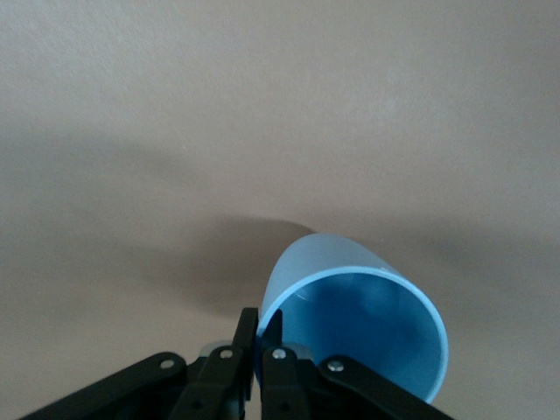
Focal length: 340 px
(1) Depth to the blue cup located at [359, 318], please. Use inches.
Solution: 8 inches
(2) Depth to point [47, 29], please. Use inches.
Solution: 8 inches
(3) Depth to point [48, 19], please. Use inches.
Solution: 8 inches
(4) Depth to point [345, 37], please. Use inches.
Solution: 9 inches
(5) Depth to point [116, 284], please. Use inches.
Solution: 10 inches
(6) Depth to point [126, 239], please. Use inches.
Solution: 10 inches
